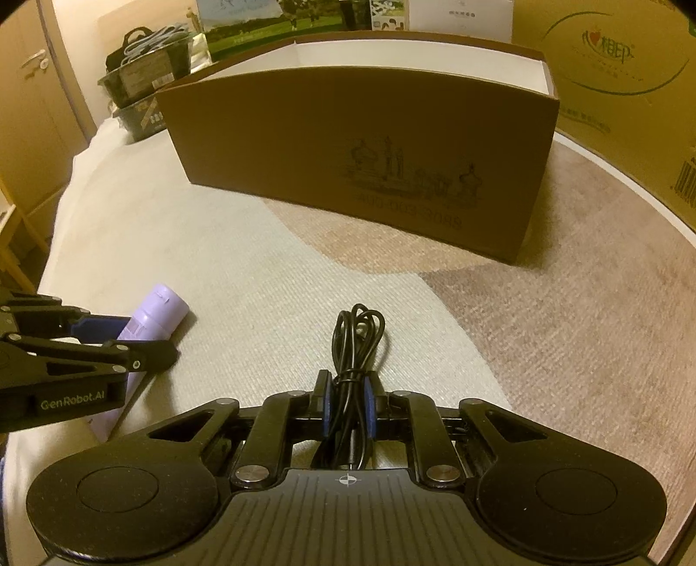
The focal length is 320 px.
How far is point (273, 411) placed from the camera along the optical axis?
0.082 meters

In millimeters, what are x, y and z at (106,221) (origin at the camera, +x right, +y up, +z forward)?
(-294, 80, 315)

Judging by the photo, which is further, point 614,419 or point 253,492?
point 614,419

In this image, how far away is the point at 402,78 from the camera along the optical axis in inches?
5.82

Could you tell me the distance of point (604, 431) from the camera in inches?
4.81

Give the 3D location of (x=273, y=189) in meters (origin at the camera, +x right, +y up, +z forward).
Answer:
(-0.064, 0.081, 0.270)

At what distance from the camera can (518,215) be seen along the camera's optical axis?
0.176 metres

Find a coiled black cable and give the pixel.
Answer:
(355, 349)

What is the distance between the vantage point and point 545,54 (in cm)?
29.6

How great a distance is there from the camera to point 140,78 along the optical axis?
16.88 inches

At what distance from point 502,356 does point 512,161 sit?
0.352 ft

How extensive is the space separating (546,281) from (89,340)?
0.991 ft

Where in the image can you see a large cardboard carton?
(618, 77)

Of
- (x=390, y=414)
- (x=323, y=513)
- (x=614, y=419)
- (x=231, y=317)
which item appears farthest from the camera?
(x=231, y=317)

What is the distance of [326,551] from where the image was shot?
36 millimetres

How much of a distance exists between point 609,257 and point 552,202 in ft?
0.245

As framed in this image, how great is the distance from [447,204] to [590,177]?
0.230 metres

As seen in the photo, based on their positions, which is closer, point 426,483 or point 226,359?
point 426,483

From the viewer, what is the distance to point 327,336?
18.4cm
